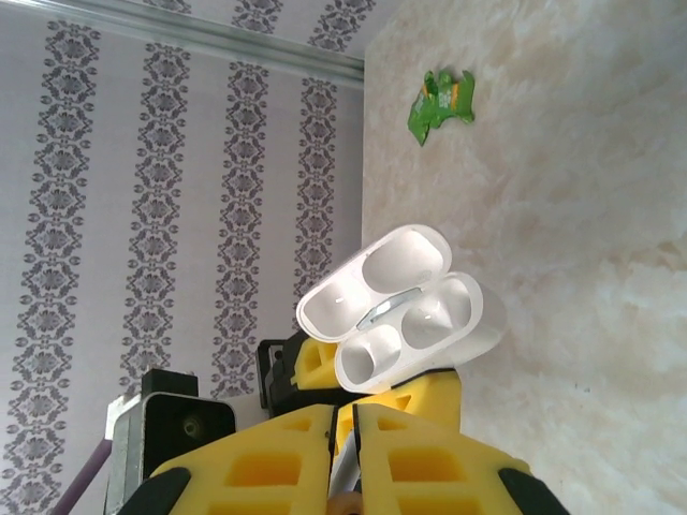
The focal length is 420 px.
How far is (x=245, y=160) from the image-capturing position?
739mm

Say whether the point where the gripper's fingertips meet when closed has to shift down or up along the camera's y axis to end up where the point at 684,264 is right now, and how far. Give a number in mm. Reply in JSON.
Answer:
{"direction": "up", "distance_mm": 34}

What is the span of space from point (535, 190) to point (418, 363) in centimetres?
30.7

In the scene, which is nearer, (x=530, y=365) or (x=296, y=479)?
(x=296, y=479)

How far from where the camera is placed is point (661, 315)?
275mm

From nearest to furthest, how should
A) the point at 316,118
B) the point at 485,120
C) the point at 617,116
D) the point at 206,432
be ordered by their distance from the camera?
the point at 206,432 < the point at 617,116 < the point at 485,120 < the point at 316,118

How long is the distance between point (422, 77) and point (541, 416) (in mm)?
449

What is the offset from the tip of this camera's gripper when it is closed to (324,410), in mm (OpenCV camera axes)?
(-4, -6, -9)

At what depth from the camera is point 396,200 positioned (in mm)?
630

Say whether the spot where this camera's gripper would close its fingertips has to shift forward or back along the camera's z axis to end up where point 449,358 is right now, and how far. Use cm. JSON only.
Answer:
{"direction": "forward", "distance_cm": 4.2}

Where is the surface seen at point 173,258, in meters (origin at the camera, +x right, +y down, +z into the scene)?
(-0.276, -0.007, 0.682)

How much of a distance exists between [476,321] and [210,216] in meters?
0.65

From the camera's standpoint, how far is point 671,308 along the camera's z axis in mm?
270

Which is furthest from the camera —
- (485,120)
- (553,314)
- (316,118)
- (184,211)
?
(316,118)

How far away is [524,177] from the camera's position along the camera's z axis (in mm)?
395

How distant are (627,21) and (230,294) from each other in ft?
2.01

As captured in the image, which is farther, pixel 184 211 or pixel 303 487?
pixel 184 211

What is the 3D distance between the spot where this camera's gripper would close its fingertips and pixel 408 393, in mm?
53

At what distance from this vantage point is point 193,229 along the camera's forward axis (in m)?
0.70

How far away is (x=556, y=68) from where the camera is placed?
36.7cm

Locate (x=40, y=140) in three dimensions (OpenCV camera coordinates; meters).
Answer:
(-0.454, -0.182, 0.624)

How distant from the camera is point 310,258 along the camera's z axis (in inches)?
30.26

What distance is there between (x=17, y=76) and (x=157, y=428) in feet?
2.33

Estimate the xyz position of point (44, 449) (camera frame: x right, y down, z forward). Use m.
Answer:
(-0.427, 0.267, 0.596)

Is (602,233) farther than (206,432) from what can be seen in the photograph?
Yes

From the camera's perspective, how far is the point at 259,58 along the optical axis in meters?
0.75

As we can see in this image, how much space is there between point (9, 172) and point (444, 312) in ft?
2.35
